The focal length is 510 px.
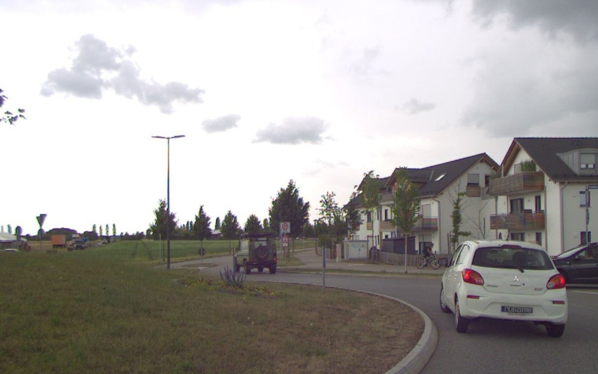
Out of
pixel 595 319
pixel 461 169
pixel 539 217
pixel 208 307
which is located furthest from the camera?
pixel 461 169

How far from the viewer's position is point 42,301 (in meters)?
6.11

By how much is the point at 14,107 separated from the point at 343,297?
9519 mm

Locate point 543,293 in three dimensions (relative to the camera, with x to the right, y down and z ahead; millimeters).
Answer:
(3495, 1464, 7207)

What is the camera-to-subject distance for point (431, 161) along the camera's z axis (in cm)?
5881

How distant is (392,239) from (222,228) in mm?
37959

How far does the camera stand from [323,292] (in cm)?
1126

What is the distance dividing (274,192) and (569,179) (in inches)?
916

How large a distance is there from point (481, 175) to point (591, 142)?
11.0 meters

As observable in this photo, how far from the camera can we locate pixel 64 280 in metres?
7.59

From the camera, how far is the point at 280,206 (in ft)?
141

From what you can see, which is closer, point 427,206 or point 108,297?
point 108,297

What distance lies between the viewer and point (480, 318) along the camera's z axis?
8.81m

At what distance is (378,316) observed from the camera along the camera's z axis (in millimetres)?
8550

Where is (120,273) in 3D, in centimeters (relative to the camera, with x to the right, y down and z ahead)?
(-318, 148, 897)

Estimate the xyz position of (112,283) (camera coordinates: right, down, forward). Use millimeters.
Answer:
(-2910, 1451, 7839)

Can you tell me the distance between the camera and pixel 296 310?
7.97 meters

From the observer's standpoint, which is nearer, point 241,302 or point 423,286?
point 241,302

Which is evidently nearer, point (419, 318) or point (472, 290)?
point (472, 290)

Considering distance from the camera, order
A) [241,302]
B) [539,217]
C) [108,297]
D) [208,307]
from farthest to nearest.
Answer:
[539,217] → [241,302] → [208,307] → [108,297]

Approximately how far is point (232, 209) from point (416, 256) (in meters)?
48.1

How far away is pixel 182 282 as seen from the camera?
9.30 meters

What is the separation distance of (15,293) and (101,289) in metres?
1.14
